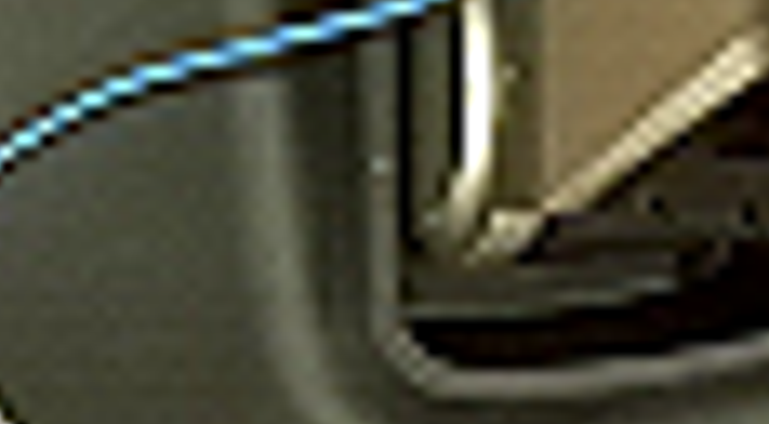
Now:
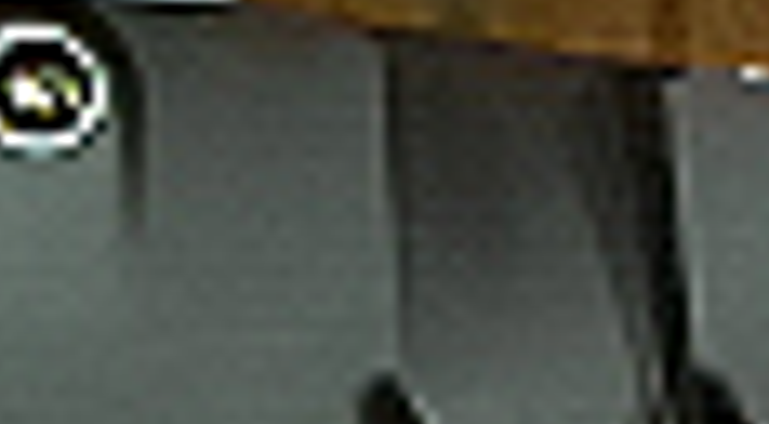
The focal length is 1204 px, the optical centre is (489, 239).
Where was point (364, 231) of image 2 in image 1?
out of view
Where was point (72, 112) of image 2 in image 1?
out of view
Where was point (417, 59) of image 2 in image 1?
out of view
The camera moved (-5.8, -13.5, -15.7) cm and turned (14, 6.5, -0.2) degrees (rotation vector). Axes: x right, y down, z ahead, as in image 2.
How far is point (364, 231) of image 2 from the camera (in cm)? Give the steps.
Same point in image 1: out of view, so can't triangulate
Depth by eye ≈ 57.9 cm
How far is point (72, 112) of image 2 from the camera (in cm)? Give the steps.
Same point in image 1: out of view, so can't triangulate
Depth by eye ≈ 50.9 cm
